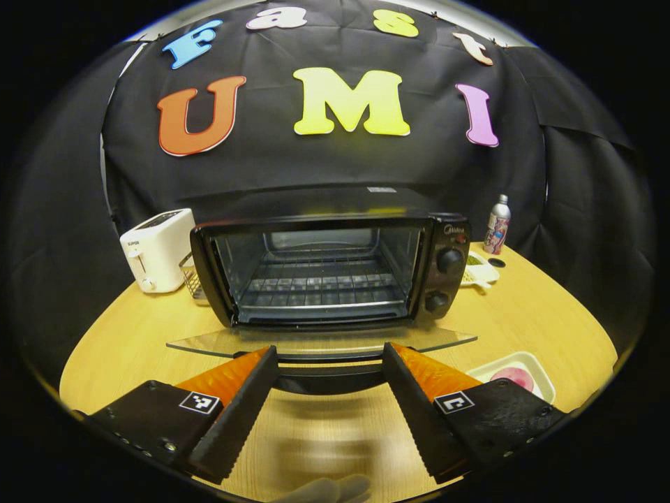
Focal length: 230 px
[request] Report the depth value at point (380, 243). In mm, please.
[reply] 426 millimetres
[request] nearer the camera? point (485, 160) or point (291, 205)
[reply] point (291, 205)
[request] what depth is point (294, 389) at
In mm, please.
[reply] 126 millimetres
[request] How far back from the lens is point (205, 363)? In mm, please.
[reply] 228 millimetres
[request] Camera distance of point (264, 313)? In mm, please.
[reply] 282 millimetres
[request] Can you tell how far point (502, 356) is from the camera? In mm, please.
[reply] 213 millimetres
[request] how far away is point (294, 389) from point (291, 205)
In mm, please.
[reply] 221 millimetres
